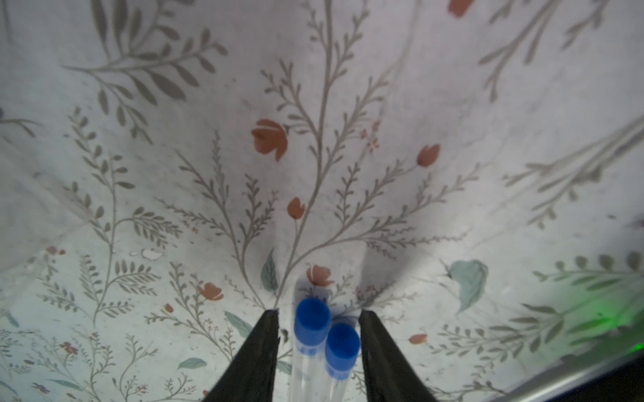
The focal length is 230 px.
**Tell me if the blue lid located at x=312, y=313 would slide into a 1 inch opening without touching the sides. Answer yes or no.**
Yes

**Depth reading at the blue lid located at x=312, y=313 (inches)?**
Roughly 3.8 inches

